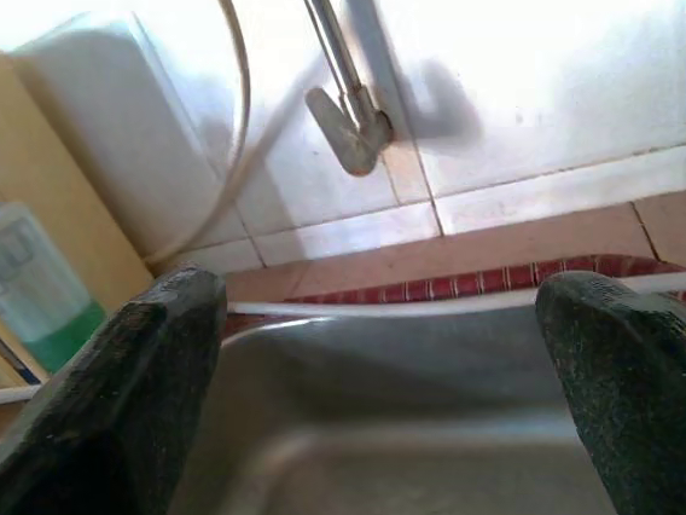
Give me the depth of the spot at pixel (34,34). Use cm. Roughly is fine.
Around 44 centimetres.
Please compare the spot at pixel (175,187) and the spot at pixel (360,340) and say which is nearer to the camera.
The spot at pixel (360,340).
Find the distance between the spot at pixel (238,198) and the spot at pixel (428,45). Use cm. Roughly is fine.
Around 22 centimetres.
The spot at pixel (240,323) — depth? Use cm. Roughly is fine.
Around 44 centimetres.
